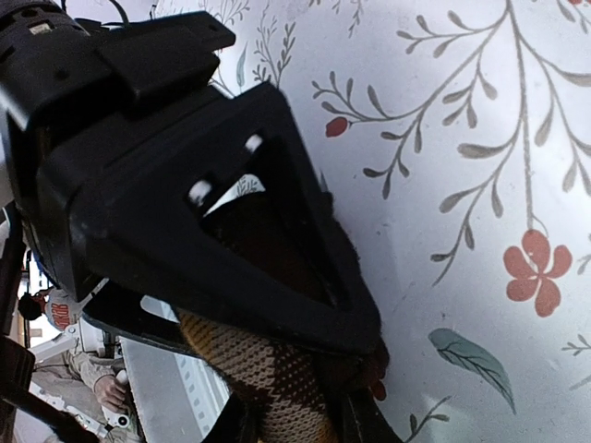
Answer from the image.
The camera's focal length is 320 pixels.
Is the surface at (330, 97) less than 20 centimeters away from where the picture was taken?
Yes.
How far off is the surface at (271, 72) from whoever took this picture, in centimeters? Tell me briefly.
Relative to the camera, the surface at (271, 72) sits at a depth of 13.9 centimeters.
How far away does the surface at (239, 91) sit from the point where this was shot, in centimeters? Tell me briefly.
The surface at (239, 91) is at a depth of 16.2 centimeters.
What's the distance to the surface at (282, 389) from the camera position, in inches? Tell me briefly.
Measured from the camera, the surface at (282, 389) is 2.5 inches away.
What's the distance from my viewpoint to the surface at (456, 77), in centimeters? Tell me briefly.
The camera is separated from the surface at (456, 77) by 7.1 centimeters.
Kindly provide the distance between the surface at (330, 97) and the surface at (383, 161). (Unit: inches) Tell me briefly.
Measured in 3D, the distance from the surface at (330, 97) to the surface at (383, 161) is 1.4 inches.
